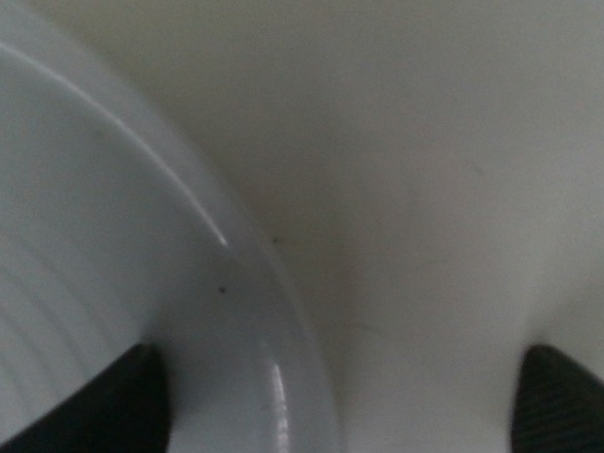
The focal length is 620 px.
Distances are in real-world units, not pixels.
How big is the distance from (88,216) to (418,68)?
0.211 feet

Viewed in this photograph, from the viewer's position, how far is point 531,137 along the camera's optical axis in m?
0.110

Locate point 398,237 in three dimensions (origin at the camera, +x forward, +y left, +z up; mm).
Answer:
(118, -18, -2)

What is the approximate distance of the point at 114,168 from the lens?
111mm

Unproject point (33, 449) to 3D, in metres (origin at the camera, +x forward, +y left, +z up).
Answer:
(0.080, 0.034, -0.029)

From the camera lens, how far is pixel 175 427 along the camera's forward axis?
4.97 inches

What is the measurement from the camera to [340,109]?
4.39 inches

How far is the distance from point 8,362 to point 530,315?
0.103 m

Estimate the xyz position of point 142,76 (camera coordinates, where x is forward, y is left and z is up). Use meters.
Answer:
(0.111, 0.028, 0.027)

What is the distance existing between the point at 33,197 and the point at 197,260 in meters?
0.031

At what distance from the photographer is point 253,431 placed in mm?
127

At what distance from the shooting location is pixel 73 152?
4.36 inches

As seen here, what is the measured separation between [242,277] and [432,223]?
0.122 ft

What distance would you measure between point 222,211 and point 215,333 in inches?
0.96

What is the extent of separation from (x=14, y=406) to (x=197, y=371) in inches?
1.53

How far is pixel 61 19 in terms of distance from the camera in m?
0.110

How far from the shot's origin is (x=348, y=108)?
0.111 metres

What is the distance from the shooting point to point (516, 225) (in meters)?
0.115
